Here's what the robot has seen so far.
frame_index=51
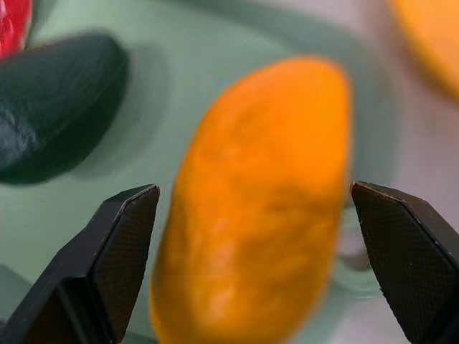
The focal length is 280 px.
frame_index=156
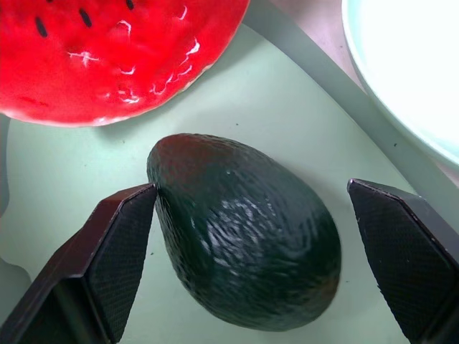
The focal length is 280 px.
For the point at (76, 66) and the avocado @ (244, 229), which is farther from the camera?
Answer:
The point at (76, 66) is farther.
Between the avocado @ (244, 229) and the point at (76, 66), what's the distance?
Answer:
Approximately 0.098 meters.
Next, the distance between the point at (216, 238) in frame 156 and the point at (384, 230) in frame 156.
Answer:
Around 0.047 meters, point to point.
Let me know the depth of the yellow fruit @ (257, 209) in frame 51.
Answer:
I'd estimate 0.078 meters.
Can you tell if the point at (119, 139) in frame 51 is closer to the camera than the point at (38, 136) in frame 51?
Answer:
no
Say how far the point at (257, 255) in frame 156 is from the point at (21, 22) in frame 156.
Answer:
0.113 meters
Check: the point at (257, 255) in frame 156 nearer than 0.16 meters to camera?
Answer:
yes
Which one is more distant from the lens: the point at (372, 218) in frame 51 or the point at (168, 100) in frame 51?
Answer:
I think the point at (168, 100) in frame 51.
